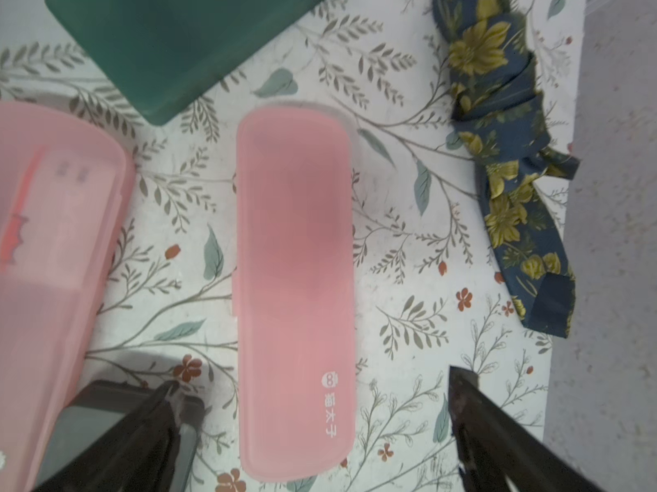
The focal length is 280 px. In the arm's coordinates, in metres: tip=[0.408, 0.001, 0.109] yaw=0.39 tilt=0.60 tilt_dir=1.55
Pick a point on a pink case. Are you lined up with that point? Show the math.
Pink case: pixel (25, 216)
Spot straight below the gripper: (281, 333)
Offset right in the picture ~ -0.136 m
Offset up in the picture ~ 0.064 m
Picture right, in the arm's axes = (cos(yaw), sin(yaw)) = (cos(0.39), sin(0.39)) = (0.925, 0.380)
Picture up, in the arm's axes = (-sin(yaw), cos(yaw)) = (-0.380, 0.925)
Move = offset right * picture right + offset up * picture up = -0.136 * (0.925, 0.380) + 0.064 * (-0.380, 0.925) = (-0.150, 0.008) m
Target = tip + move = (0.408, 0.001) + (-0.150, 0.008) = (0.258, 0.009) m
Length of the move = sqrt((-0.150)**2 + 0.008**2) = 0.150 m
Lined up (within 0.02 m)? 0.150 >= 0.02, so no
